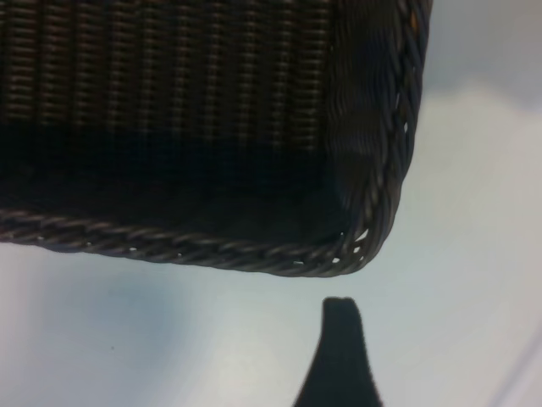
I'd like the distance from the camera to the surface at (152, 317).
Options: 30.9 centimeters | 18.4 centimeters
30.9 centimeters
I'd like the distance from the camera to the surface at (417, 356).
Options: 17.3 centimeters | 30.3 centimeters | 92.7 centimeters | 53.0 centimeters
30.3 centimeters
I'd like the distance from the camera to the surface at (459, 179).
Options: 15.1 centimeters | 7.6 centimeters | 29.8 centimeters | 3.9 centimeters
29.8 centimeters
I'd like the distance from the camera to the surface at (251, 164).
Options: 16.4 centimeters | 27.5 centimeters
27.5 centimeters
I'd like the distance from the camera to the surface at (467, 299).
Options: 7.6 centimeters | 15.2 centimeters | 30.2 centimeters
30.2 centimeters
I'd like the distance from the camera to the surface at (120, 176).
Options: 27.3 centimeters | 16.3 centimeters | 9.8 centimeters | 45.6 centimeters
27.3 centimeters
